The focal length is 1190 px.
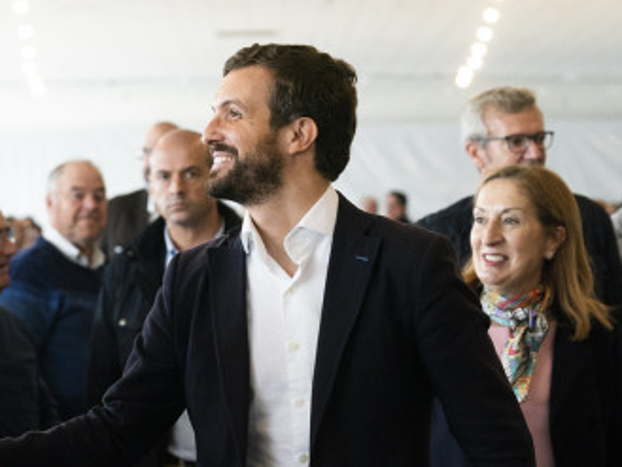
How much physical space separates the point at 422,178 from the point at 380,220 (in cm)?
1604

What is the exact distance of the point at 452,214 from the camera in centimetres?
401

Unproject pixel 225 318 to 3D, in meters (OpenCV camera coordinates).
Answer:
(-0.16, 0.16, 2.22)

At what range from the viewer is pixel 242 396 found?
2155 millimetres

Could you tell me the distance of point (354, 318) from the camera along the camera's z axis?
83.6 inches

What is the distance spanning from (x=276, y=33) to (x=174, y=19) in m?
1.61

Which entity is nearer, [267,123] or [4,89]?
[267,123]

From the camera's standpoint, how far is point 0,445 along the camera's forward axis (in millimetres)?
2395

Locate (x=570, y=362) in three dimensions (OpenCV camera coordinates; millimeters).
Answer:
(680, 338, 3183)

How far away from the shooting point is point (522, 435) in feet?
7.23

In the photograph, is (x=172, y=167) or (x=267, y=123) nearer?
(x=267, y=123)

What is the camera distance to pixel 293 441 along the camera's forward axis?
7.04ft

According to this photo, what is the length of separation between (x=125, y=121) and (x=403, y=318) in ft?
71.6

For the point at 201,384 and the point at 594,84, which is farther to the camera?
the point at 594,84

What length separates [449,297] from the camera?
2.15 meters

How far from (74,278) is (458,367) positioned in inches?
117

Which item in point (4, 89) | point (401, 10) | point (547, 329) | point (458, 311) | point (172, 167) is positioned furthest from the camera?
point (4, 89)

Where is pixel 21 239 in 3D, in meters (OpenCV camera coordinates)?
(-2.84, 0.06, 11.53)

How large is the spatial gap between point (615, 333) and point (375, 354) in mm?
1429

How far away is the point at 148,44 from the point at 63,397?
1245 cm

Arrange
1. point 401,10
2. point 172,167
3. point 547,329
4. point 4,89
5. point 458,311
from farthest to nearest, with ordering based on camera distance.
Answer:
point 4,89
point 401,10
point 172,167
point 547,329
point 458,311

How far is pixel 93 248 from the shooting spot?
17.3 feet

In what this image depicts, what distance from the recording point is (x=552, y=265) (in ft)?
11.2
